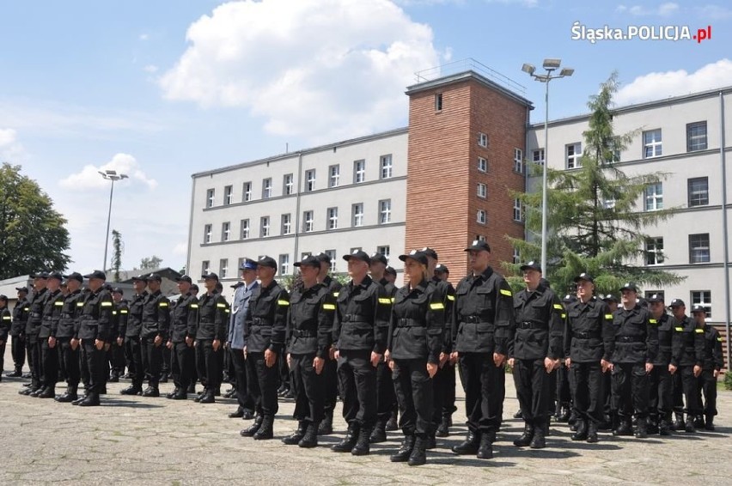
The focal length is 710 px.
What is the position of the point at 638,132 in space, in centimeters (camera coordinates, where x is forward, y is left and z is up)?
(3083, -1188, 481)

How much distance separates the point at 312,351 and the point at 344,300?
27.5 inches

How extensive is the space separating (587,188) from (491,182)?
10.3m

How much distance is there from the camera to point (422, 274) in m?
7.57

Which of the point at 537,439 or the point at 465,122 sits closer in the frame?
the point at 537,439

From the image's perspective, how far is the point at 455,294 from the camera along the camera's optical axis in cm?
820

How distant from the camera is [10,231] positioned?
5625 cm

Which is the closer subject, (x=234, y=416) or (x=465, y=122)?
(x=234, y=416)

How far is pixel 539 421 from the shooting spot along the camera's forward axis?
8422 millimetres

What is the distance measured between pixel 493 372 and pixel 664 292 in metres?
28.0

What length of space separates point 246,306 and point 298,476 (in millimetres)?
4784

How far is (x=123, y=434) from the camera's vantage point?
8172 millimetres

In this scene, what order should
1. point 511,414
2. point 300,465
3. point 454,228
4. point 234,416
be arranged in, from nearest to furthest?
point 300,465
point 234,416
point 511,414
point 454,228

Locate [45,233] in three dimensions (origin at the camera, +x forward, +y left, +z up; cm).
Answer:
(5847, 2644, 82)

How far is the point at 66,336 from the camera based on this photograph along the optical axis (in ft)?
38.5

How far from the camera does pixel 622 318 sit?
10.3 metres

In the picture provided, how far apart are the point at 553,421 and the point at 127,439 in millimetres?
7163

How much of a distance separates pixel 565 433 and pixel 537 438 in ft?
6.57

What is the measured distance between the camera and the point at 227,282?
49.1 m

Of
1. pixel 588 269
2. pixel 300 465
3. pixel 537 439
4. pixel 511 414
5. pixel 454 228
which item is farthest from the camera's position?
pixel 454 228

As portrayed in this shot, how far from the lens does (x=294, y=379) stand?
8195 millimetres

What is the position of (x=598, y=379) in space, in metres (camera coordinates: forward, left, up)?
(9.41, -3.09, -1.81)
